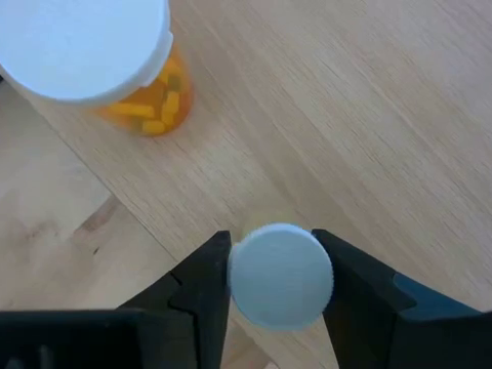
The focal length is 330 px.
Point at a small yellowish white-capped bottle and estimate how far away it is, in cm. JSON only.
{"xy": [280, 277], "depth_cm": 8.2}
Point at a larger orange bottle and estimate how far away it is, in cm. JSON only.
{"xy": [129, 72], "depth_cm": 7.9}
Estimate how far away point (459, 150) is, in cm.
13.6
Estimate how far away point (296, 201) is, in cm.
13.7
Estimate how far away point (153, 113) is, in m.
0.130
